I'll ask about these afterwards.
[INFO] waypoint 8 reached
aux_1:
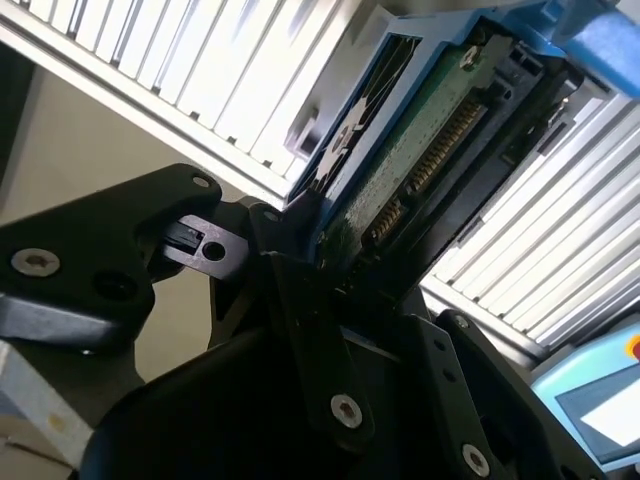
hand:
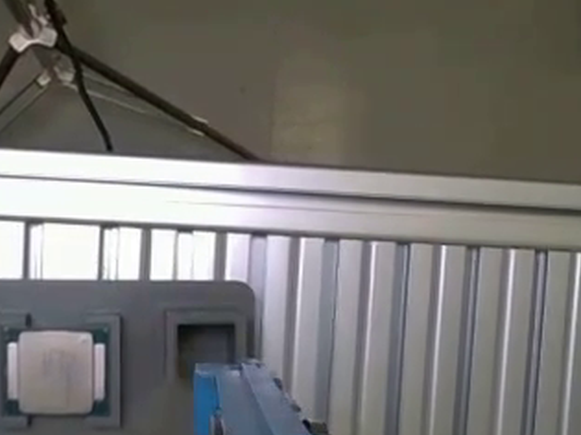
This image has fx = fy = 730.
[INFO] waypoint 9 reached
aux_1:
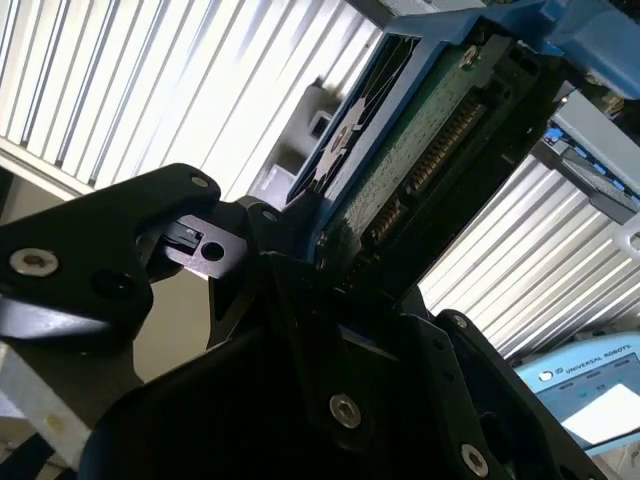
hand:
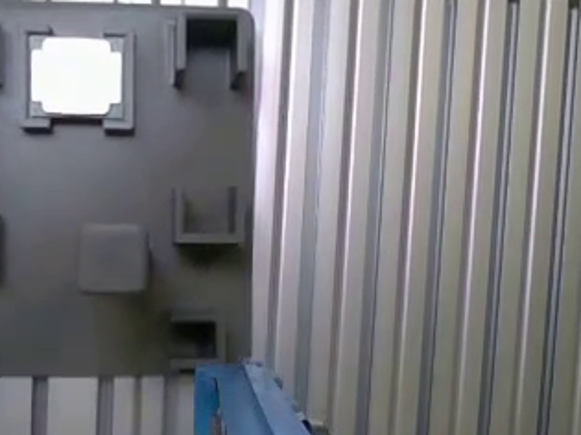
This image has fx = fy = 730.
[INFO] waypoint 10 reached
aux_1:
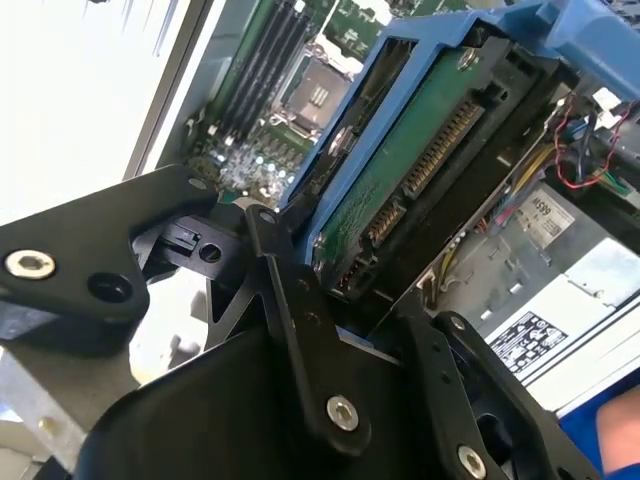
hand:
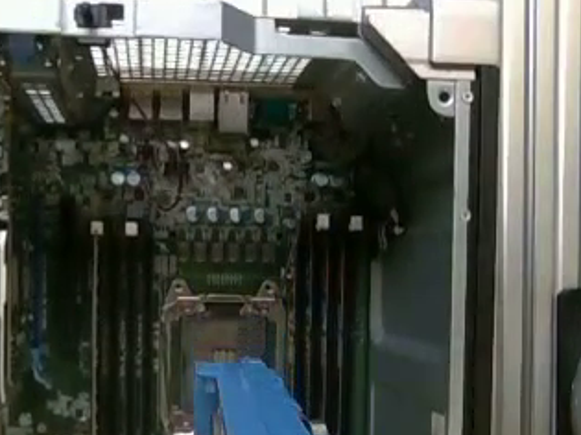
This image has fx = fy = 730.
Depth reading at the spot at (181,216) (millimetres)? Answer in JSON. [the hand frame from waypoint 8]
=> {"result_mm": 389}
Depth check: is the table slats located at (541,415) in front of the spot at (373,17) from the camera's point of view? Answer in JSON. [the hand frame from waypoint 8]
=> {"result": true}
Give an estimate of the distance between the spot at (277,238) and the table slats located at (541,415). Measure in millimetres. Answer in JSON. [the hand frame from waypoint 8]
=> {"result_mm": 181}
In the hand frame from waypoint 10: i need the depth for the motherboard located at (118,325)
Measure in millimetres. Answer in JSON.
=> {"result_mm": 436}
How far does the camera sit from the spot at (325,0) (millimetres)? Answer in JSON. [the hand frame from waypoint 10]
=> {"result_mm": 497}
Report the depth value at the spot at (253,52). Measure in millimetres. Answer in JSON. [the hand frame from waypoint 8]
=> {"result_mm": 1245}
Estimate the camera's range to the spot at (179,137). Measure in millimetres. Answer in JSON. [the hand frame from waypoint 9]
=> {"result_mm": 432}
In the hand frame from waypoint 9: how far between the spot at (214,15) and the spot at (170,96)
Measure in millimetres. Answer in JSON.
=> {"result_mm": 51}
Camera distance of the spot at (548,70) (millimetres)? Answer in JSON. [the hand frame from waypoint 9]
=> {"result_mm": 490}
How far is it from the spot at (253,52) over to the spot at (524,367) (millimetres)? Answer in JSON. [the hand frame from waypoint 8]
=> {"result_mm": 919}
